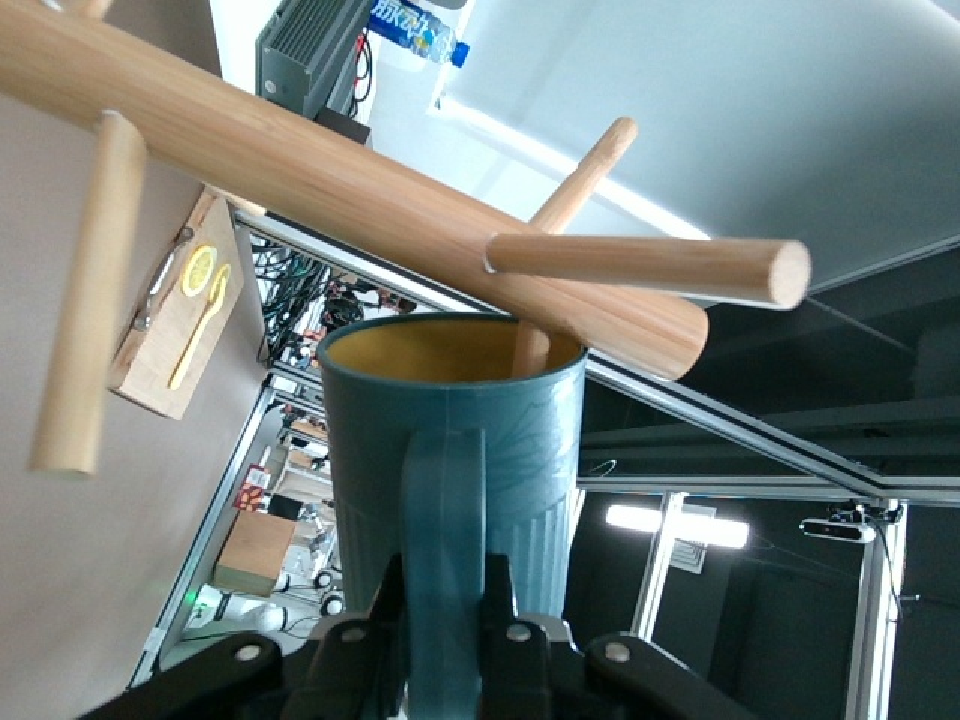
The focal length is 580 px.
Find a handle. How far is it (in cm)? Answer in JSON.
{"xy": [444, 479], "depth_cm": 11.8}
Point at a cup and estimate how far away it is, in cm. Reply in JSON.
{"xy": [455, 450], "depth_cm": 12.4}
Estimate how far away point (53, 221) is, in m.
0.373
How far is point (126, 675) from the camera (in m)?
1.565
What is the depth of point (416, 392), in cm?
13.1
